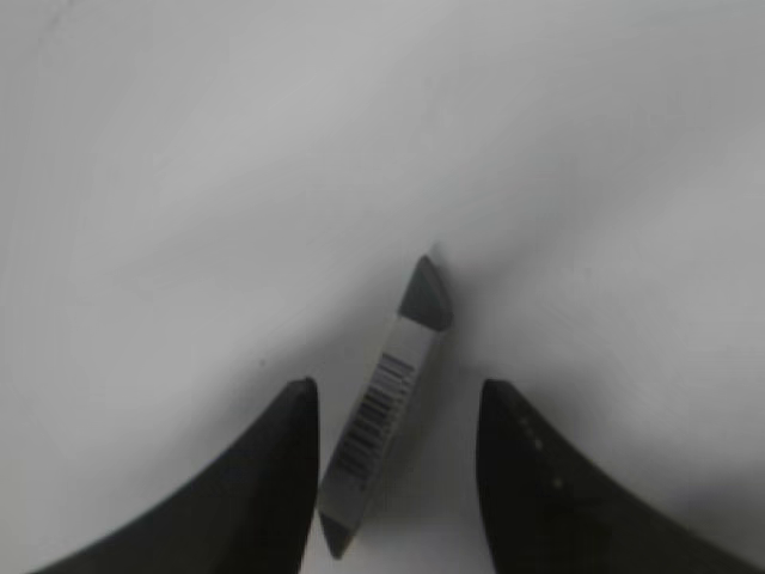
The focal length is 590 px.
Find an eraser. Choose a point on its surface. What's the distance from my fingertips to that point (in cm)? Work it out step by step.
Where the fingertips would meet: at (396, 439), depth: about 12.0 cm
Eraser: at (385, 413), depth: about 12.2 cm
Ahead = object depth - fingertip depth = 12.2 - 12.0 = 0.2 cm
Right of the fingertips: about -0.2 cm
Down from the fingertips: about -0.5 cm
Total distance = sqrt(ahead^2 + right^2 + down^2) = sqrt(0.2^2 + (-0.2)^2 + (-0.5)^2) = 0.6 cm
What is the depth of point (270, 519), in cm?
8.2
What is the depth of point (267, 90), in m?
0.15
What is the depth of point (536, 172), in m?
0.13
